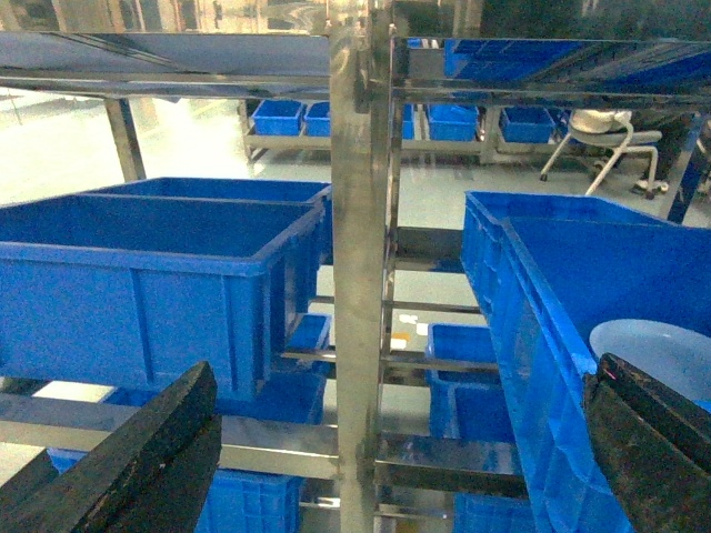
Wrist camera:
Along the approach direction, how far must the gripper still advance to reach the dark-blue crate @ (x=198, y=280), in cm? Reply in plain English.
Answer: In the pointing direction, the distance still to close between the jaws and the dark-blue crate @ (x=198, y=280) is 32.2 centimeters.
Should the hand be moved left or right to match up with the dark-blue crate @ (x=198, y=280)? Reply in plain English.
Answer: For alignment with the dark-blue crate @ (x=198, y=280), the direction of travel is left.
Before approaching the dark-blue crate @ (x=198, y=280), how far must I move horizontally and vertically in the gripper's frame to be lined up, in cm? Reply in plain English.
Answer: The in-plane displacement from the gripper axis to the dark-blue crate @ (x=198, y=280) amounts to 17.8 centimeters left and 16.7 centimeters down.
